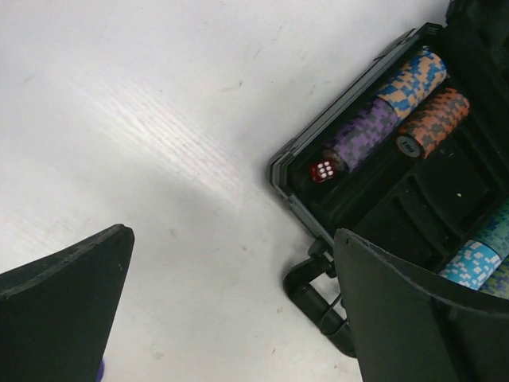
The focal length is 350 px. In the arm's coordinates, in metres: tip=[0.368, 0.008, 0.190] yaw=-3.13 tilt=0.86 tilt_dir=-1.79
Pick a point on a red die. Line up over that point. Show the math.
Red die: at (323, 171)
Spot straight below the gripper: (190, 203)
Error right in the picture ≈ 0.120 m
Error up in the picture ≈ 0.031 m
Picture right, in the arm's axes = (cos(yaw), sin(yaw)) = (cos(-3.13), sin(-3.13)) = (-1.000, -0.012)
Picture up, in the arm's axes = (-sin(yaw), cos(yaw)) = (0.012, -1.000)
Move = error right · picture right + error up · picture up = 0.120 · (-1.000, -0.012) + 0.031 · (0.012, -1.000) = (-0.120, -0.032) m
Target = tip + move = (0.368, 0.008) + (-0.120, -0.032) = (0.248, -0.024) m
Length of the move = √((-0.120)² + (-0.032)²) = 0.124 m
Lined up before moving (within 0.02 m)? 0.124 ≥ 0.02, so no
